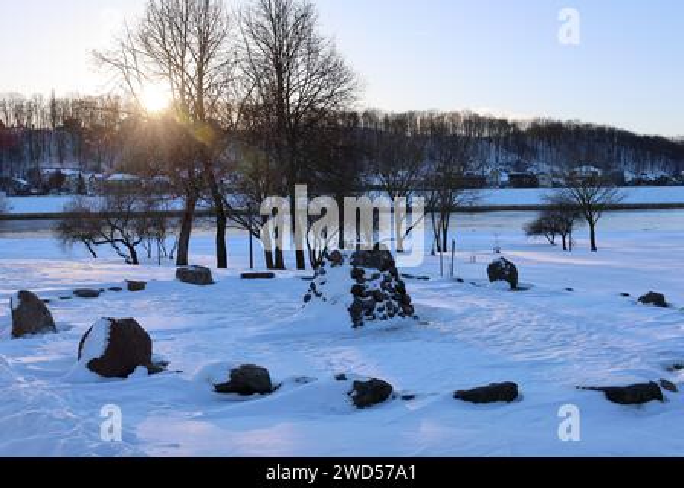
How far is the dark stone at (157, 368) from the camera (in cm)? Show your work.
Edges: (146, 368), (168, 365)
Real size: about 26.4 cm
Apparent size = sqrt((168 - 146)^2 + (368 - 365)^2) = 22 px
Focal length: about 730 px
Distance = focal length * real size / apparent size = 730 * 26.4 / 22 = 876.0 cm
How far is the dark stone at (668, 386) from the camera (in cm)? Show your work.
Edges: (658, 382), (678, 389)
Real size: about 22.2 cm
Apparent size = sqrt((678 - 658)^2 + (389 - 382)^2) = 21 px
Distance = focal length * real size / apparent size = 730 * 22.2 / 21 = 771.7 cm
